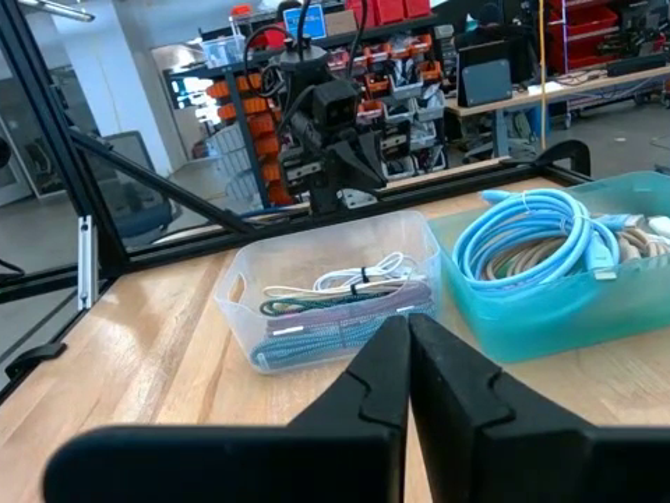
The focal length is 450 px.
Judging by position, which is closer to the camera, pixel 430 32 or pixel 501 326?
pixel 501 326

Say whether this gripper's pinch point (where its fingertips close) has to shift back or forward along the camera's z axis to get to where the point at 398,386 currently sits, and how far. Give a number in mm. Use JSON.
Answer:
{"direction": "back", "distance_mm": 40}

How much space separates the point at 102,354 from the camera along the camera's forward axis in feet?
1.719

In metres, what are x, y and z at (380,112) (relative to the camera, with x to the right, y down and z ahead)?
(0.226, -0.681, 2.214)

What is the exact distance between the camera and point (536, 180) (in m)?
0.735

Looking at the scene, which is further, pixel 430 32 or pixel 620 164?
pixel 620 164

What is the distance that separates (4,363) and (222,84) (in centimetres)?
202.8

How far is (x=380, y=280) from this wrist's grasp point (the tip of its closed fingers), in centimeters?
34.9

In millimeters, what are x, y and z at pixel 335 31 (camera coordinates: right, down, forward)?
(7, -1066, 2197)

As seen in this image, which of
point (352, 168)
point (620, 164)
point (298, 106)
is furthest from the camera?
point (620, 164)

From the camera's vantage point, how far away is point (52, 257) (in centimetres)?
375.1

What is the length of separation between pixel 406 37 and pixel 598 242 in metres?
2.159

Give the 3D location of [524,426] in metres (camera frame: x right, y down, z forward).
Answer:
(0.024, 0.022, 0.055)

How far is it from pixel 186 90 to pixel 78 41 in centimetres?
119.4

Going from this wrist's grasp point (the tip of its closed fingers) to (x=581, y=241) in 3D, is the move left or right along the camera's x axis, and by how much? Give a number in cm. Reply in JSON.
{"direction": "right", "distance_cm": 17.4}

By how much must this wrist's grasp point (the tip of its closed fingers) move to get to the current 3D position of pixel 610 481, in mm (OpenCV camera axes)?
(5, -1, -74)

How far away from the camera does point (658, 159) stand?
305.0 cm

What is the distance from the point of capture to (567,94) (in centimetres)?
217.5

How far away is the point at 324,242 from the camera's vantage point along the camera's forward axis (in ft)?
2.147

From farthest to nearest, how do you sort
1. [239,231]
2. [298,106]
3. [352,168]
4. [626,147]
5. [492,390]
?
[626,147], [239,231], [298,106], [352,168], [492,390]

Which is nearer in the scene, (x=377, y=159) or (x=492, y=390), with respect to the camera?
(x=492, y=390)

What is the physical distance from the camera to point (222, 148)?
2.911m

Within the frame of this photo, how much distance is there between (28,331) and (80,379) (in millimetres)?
3051

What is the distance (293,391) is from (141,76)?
217.32 inches

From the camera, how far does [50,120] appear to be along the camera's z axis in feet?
2.211

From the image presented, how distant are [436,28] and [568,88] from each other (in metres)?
0.738

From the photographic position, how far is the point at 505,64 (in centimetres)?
218.6
